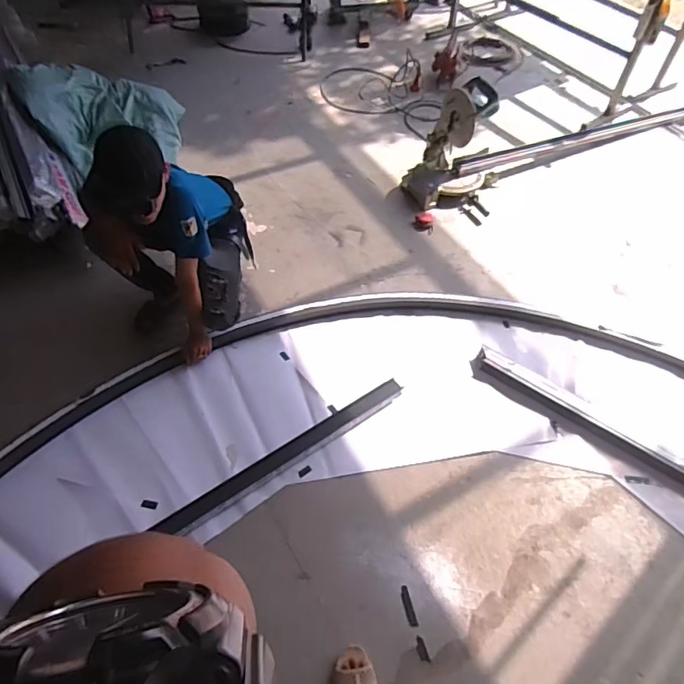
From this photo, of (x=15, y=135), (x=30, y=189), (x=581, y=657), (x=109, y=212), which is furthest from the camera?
(x=15, y=135)

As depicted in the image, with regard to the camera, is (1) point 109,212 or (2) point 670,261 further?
(2) point 670,261

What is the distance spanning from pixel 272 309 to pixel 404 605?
1.19 metres

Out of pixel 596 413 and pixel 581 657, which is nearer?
pixel 581 657

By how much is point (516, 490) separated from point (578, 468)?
0.24 meters

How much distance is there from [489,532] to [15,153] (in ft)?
7.97

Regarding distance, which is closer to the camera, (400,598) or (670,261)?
(400,598)

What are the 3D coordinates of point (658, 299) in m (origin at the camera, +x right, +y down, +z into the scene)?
(1.366, -0.184, 2.154)

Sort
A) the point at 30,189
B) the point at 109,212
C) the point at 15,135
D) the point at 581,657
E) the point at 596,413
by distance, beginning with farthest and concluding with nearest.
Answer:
1. the point at 15,135
2. the point at 30,189
3. the point at 596,413
4. the point at 109,212
5. the point at 581,657

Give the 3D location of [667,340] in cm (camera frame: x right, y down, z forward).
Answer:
(128.6, -0.4, 197.3)

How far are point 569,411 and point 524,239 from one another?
0.98m

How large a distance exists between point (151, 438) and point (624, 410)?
5.412ft

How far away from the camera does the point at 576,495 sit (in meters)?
1.60

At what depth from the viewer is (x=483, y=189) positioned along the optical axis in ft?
8.44

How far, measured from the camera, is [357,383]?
71.51 inches

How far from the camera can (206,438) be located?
169.0 cm

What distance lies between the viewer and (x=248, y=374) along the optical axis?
186.5cm

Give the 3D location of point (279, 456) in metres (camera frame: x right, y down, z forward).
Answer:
(-0.211, 0.385, 1.670)

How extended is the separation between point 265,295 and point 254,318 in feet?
0.42

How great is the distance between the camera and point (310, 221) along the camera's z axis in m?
2.46

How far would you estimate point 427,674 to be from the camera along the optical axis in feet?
4.26

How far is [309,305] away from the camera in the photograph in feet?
6.92

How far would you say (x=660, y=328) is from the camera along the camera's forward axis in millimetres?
2034
